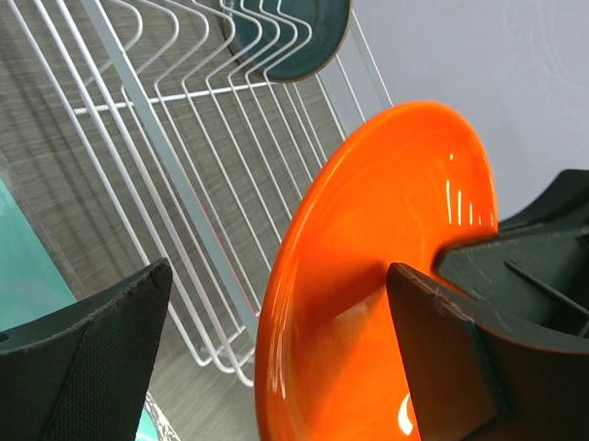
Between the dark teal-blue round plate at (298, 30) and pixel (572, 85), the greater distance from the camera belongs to pixel (572, 85).
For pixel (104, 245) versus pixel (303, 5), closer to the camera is pixel (104, 245).
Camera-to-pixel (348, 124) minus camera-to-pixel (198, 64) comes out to 211 millimeters.
